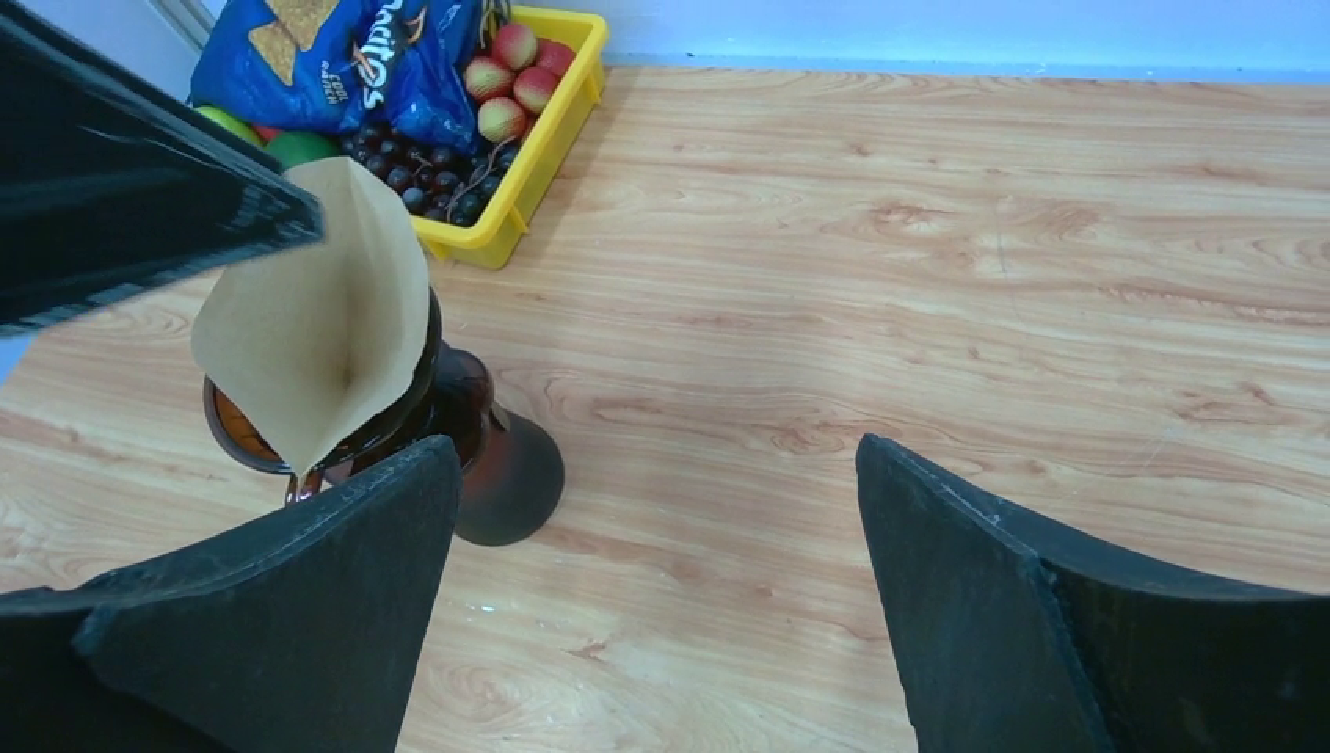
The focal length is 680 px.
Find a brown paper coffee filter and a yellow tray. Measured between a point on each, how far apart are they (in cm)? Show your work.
Brown paper coffee filter: pixel (306, 344), depth ≈ 24.4 cm
Yellow tray: pixel (477, 243), depth ≈ 49.4 cm
Difference in the image plane ≈ 8.4 cm
Depth difference = 49.4 - 24.4 = 25.0 cm
Distance = sqrt(difference in the image plane^2 + depth difference^2) = sqrt(8.4^2 + 25.0^2) = 26.4 cm
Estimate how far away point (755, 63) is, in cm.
60.6
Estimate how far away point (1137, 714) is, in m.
0.062
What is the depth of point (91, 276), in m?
0.155
